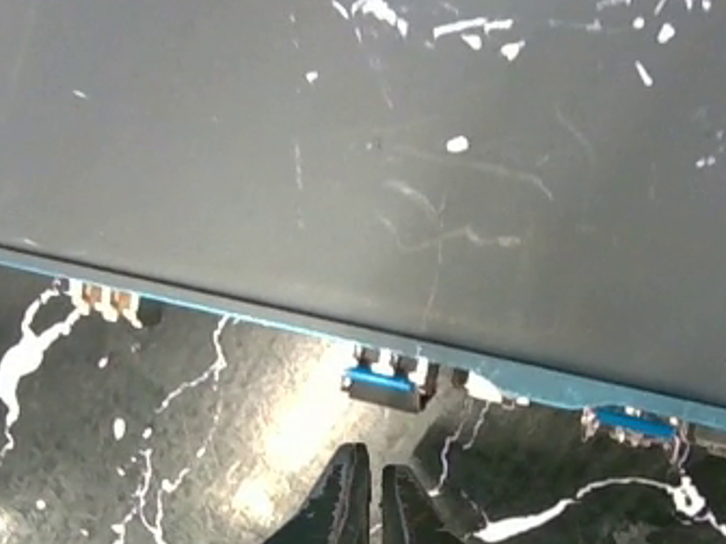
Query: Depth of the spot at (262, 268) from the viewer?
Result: 0.128 metres
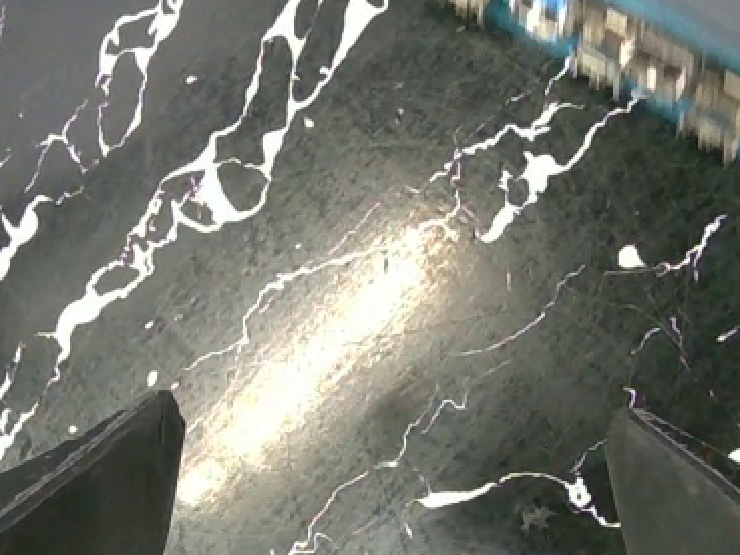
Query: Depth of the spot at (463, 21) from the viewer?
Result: 0.207 metres
